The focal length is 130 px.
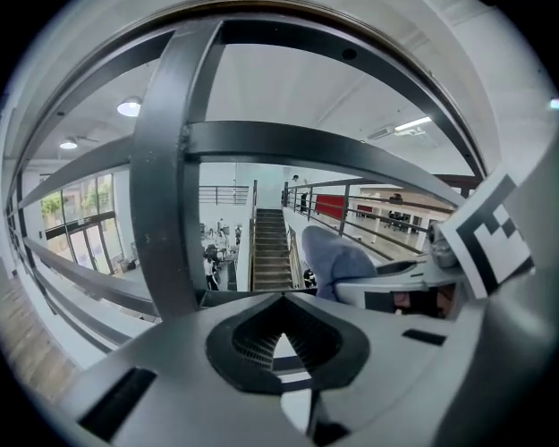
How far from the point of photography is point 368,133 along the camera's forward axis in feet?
13.248

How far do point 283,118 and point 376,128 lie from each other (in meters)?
3.364

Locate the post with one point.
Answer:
(167, 175)

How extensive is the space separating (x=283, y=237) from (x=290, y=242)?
1.249ft

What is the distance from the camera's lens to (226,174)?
19.807 ft

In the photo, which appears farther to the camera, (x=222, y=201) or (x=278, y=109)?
(x=222, y=201)

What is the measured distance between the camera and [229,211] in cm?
591.2

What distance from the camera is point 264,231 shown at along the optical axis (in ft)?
17.015

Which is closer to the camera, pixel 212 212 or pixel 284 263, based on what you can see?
pixel 284 263

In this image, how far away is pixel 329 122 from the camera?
396.8 cm

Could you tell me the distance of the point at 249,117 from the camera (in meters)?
4.291

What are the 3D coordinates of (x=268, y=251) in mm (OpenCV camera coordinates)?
(-372, 976, 4603)

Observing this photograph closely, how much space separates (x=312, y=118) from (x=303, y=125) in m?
0.678

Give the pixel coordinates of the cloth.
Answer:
[337,259]

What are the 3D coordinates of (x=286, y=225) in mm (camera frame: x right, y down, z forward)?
(292, 91, 5487)

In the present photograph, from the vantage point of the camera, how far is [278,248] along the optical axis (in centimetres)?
472.5

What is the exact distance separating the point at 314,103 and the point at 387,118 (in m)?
2.296

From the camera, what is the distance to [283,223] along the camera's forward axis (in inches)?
217.85

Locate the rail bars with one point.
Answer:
(306, 141)

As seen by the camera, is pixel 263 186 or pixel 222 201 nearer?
pixel 222 201
